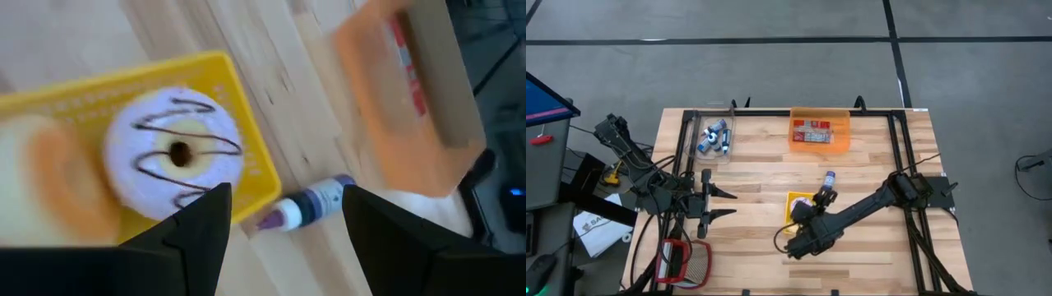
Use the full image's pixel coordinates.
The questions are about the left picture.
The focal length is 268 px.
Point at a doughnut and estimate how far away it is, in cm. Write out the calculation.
Location: (174, 156)
Edges: (108, 176), (233, 120)
Size in pixels = √((233 - 108)² + (176 - 120)²) = 137 px
Actual size ≈ 8.0 cm
Distance = focal length · actual size / size in pixels = 268 · 8.0 / 137 = 15.6 cm
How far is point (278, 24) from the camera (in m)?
0.29
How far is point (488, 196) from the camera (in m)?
2.61
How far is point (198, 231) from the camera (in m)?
0.07
